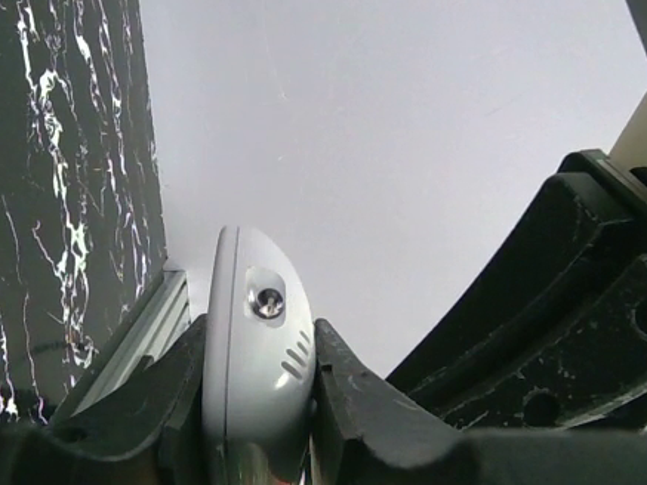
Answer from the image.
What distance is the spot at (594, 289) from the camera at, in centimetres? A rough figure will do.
Estimated at 15 centimetres.
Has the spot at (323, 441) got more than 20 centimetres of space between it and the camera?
no
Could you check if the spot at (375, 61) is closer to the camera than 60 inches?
yes
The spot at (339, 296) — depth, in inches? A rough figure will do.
Somewhere near 30 inches.
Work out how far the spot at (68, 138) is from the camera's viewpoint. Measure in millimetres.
Roughly 403 millimetres.
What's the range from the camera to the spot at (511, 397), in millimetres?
It's 147 millimetres away.
